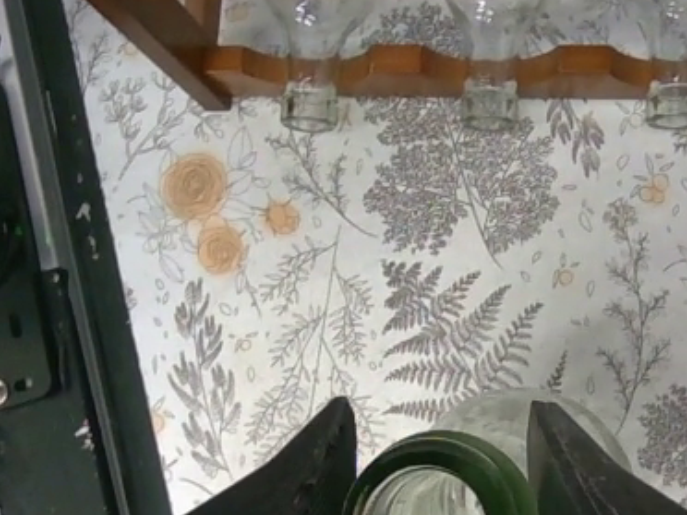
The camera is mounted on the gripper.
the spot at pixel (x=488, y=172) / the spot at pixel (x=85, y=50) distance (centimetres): 25.6
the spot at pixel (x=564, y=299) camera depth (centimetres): 41.5
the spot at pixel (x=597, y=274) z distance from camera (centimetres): 41.3
